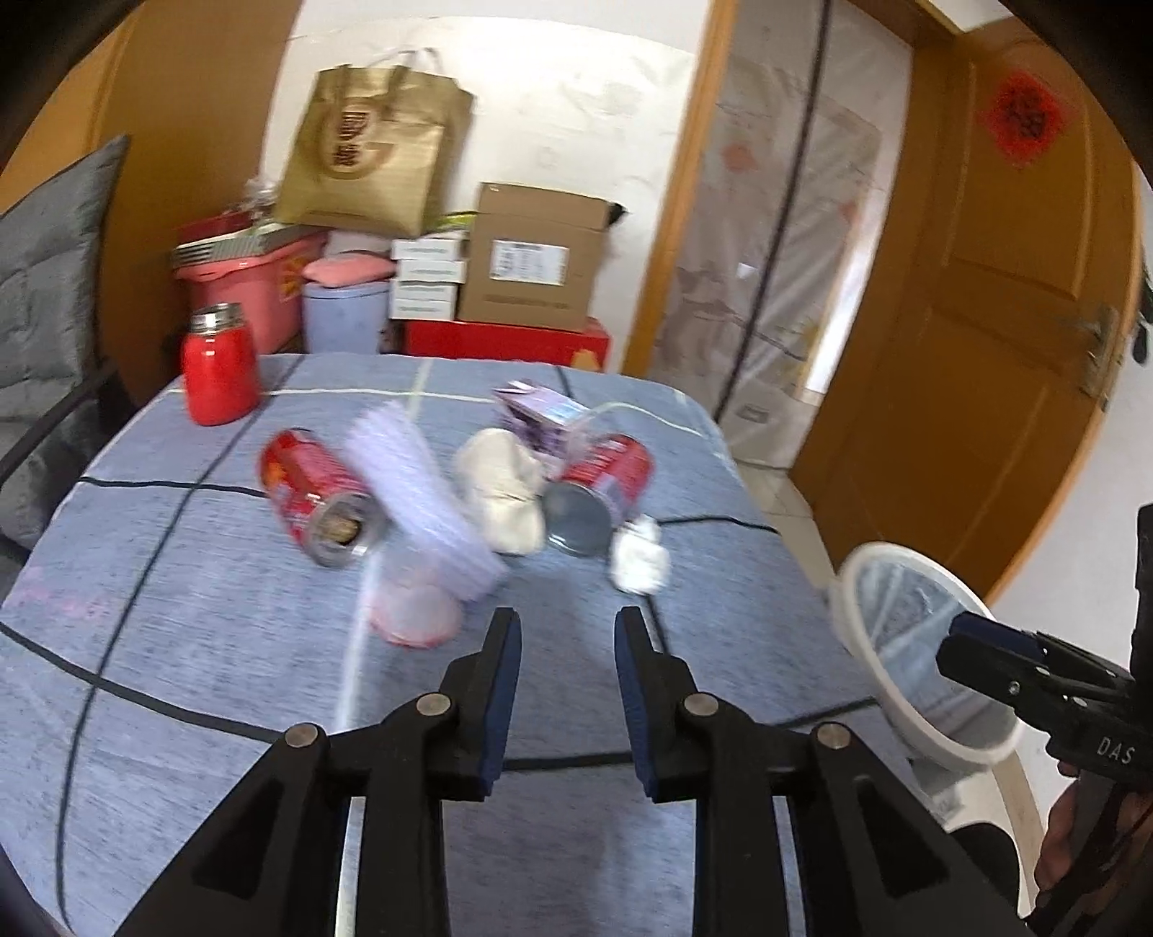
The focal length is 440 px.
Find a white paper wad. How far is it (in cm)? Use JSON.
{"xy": [637, 556], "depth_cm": 24.4}
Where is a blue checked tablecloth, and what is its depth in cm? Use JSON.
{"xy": [217, 649], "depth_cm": 15.8}
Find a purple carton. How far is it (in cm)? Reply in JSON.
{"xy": [537, 419], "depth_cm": 30.7}
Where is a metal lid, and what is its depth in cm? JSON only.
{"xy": [217, 318], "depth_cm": 27.3}
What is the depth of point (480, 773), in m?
0.065
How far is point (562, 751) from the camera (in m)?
0.168
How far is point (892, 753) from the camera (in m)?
0.178
